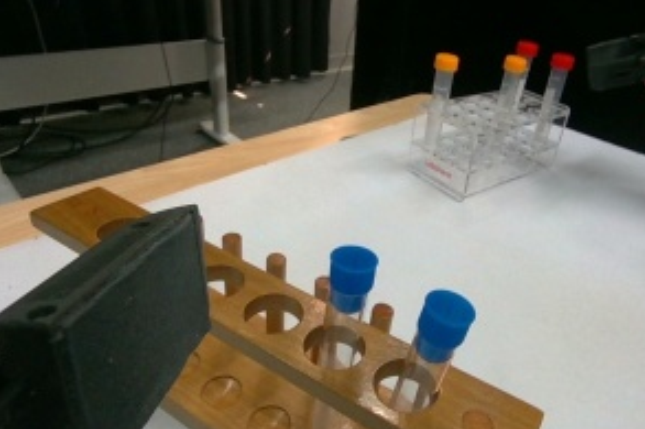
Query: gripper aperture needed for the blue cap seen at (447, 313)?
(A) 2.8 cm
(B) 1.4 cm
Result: (B)
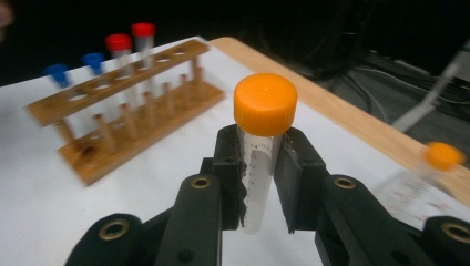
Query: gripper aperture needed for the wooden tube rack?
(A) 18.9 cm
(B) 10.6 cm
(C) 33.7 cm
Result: (B)
